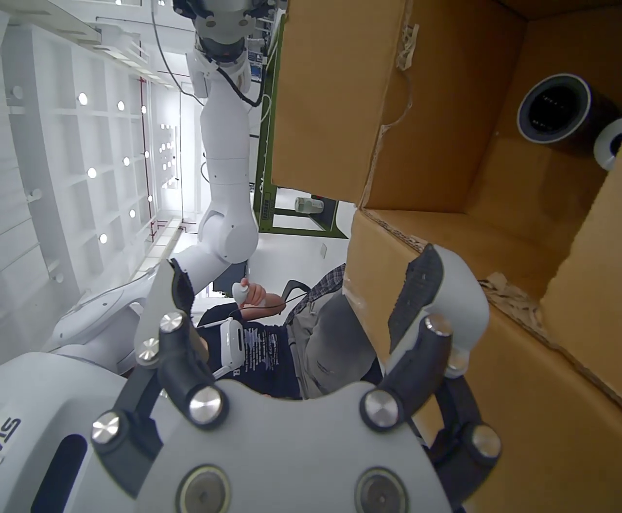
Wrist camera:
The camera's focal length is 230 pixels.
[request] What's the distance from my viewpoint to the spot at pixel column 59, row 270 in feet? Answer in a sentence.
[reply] The range from the camera to the spot at pixel column 59, row 270 is 14.0 ft.
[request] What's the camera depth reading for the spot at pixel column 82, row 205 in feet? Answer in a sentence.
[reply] The picture puts the spot at pixel column 82, row 205 at a depth of 14.9 ft.
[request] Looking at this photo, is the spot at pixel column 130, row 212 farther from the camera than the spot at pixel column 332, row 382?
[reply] yes
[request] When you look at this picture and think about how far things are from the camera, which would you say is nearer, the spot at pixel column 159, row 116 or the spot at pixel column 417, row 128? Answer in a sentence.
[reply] Measured from the camera, the closer of the spot at pixel column 159, row 116 and the spot at pixel column 417, row 128 is the spot at pixel column 417, row 128.
